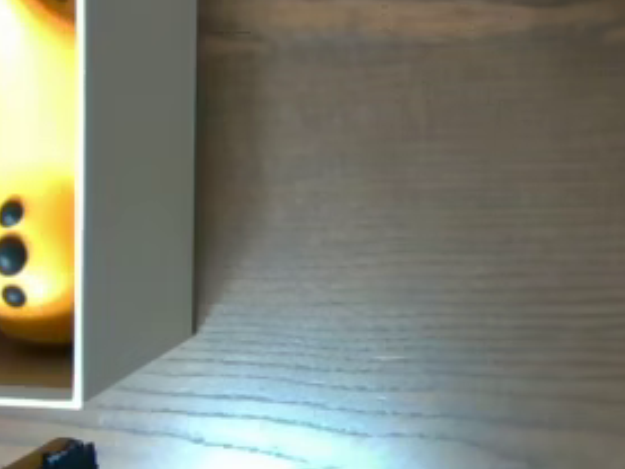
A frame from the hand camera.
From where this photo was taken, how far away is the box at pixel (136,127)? ~0.260 m
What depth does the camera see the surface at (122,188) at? ~0.250 m
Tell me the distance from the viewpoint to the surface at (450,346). ~0.308 m
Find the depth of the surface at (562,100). ~0.294 m
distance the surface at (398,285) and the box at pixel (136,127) ~0.125 m
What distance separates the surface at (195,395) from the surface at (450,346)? ~0.115 m
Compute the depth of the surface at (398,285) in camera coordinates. ~0.310 m
